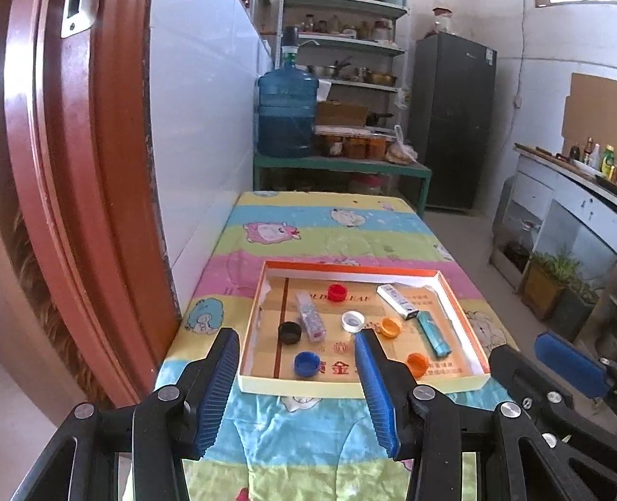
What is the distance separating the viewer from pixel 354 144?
4.240ft

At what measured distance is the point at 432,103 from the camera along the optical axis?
6.274 feet

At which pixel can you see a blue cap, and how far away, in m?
[306,363], 0.331 m

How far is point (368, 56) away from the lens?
7.074ft

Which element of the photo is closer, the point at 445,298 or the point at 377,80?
the point at 445,298

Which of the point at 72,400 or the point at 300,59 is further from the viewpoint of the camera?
the point at 300,59

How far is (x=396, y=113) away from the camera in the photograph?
2.147m

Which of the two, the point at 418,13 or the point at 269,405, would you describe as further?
the point at 418,13

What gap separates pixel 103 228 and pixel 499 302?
1.622m

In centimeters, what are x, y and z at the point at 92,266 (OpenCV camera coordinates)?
(-22.0, 1.5, 24.8)

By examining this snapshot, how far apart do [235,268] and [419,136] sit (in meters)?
2.151

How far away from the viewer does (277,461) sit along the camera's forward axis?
229 mm

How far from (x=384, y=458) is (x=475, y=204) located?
2.694 metres

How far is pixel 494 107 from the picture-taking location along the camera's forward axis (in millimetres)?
2020

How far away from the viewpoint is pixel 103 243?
23.6 cm

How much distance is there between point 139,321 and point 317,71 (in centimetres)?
226.4

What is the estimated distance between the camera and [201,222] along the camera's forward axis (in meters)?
0.489

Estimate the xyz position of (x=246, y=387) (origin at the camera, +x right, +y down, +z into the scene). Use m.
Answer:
(-0.066, 0.146, 0.290)
